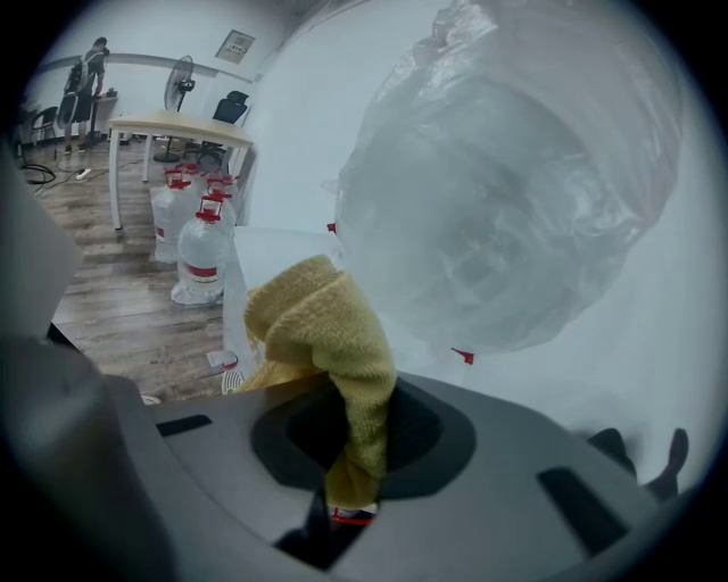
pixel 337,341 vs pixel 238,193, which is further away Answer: Pixel 238,193
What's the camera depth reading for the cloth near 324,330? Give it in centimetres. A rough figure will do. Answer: 7 centimeters
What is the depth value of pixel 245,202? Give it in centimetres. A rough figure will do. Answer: 106 centimeters
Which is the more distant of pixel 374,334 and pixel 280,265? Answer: Pixel 280,265
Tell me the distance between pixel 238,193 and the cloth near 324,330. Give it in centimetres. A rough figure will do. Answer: 143 centimeters
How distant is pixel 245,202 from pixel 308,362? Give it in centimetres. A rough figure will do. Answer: 147 centimeters
